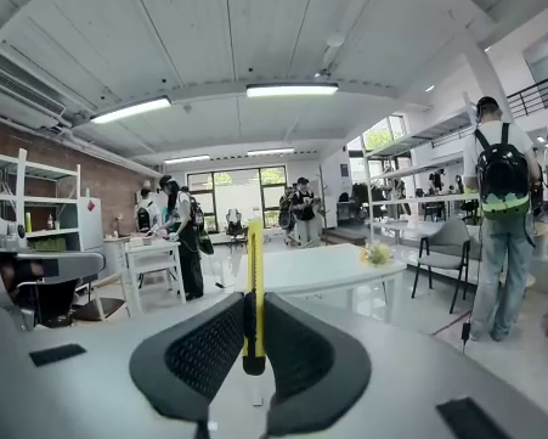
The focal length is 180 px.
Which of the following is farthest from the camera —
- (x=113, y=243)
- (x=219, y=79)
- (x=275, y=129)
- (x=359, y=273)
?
(x=275, y=129)

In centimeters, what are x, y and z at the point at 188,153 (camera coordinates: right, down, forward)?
(-218.5, -169.4, 427.2)

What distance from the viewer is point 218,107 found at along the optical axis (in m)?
2.717

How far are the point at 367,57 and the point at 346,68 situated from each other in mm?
324

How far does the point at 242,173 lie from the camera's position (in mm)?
4759

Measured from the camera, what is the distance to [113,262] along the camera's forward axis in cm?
281.1

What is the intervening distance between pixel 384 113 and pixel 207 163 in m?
4.331

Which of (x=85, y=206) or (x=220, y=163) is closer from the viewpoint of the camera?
(x=85, y=206)

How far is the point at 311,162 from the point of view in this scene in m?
5.069

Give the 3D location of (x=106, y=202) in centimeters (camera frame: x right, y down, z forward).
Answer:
(-378.6, -34.5, 320.8)

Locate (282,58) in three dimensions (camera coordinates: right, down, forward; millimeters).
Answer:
(142, -1955, 1804)

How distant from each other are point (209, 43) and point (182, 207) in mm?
1930

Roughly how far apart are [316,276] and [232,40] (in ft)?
7.539

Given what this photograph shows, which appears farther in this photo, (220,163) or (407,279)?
(220,163)

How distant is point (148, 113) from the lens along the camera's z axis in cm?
240.7

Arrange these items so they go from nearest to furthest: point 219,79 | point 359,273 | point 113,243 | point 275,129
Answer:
point 359,273
point 219,79
point 113,243
point 275,129

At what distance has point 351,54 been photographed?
1734 mm

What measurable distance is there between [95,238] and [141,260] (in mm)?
1417

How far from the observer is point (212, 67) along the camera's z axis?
1.775 m

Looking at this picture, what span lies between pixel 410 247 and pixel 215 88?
407.8cm

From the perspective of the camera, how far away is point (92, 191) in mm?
2812

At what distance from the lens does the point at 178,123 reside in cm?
298.4

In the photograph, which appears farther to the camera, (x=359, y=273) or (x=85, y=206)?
(x=85, y=206)
